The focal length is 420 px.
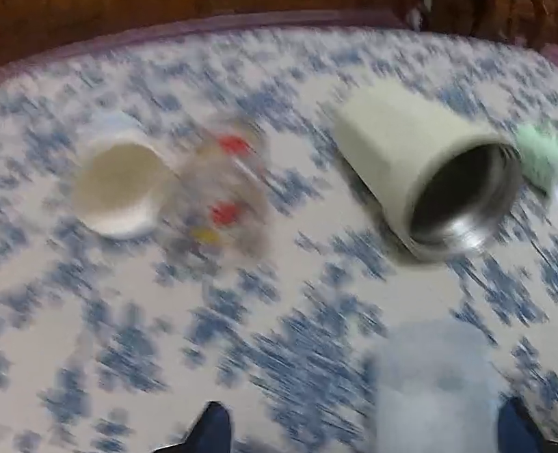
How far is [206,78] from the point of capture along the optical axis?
0.50 m

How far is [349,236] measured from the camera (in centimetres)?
27.9

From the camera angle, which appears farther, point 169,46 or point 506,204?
point 169,46

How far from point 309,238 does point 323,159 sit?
0.10 metres

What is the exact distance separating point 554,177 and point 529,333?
0.15m

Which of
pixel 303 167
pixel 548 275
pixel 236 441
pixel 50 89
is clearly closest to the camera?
pixel 236 441

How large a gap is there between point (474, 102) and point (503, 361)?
0.36 metres

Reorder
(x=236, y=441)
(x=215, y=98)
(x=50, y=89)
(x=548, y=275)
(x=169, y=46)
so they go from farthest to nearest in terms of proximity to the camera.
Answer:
(x=169, y=46), (x=50, y=89), (x=215, y=98), (x=548, y=275), (x=236, y=441)

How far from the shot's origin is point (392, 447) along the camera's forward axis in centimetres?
17.0

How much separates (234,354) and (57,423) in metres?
0.11

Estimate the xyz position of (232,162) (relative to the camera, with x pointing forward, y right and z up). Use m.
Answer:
(0.245, -0.028, 0.038)

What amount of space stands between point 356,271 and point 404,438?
10.9 cm

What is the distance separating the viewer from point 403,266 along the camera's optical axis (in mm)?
257

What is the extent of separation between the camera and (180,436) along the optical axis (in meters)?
0.18

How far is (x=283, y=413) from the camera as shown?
0.617 feet

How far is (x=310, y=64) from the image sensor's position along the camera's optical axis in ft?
1.72

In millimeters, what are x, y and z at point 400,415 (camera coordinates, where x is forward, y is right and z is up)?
(183, 57, -91)

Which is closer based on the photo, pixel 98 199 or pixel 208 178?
pixel 208 178

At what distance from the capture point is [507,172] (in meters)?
0.24

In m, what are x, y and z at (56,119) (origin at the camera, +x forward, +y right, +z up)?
(0.450, -0.274, 0.136)

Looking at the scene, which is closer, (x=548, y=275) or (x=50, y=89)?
(x=548, y=275)

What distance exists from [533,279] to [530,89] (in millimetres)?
408

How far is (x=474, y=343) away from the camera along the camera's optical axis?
0.692ft
